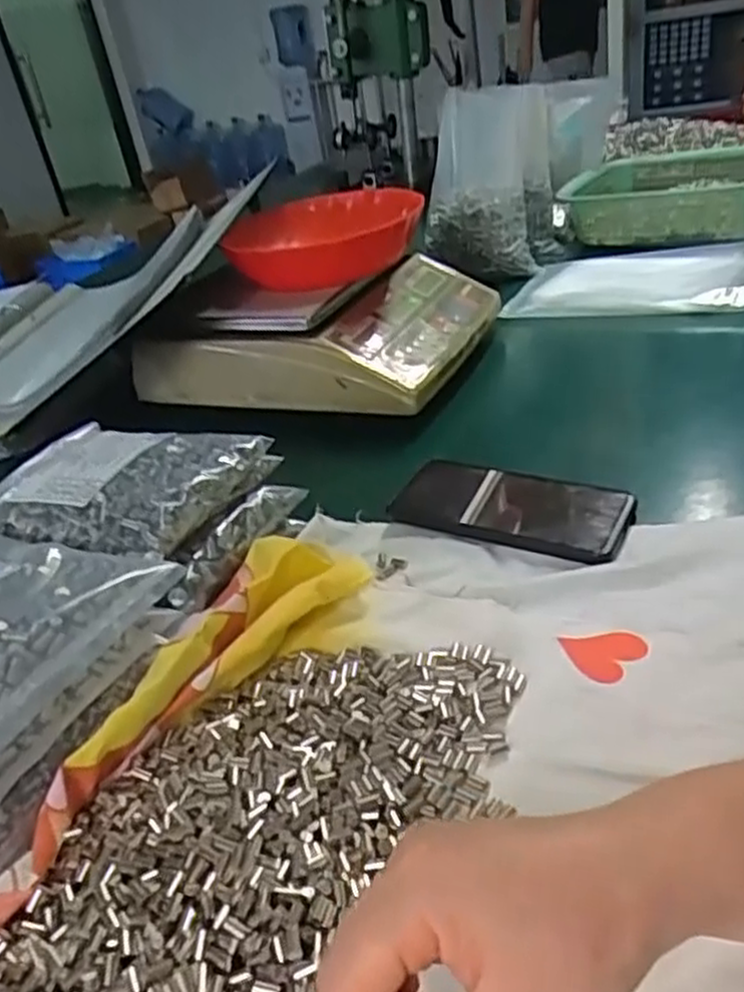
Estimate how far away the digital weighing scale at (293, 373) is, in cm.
84.4
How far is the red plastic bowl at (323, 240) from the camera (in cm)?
80.2
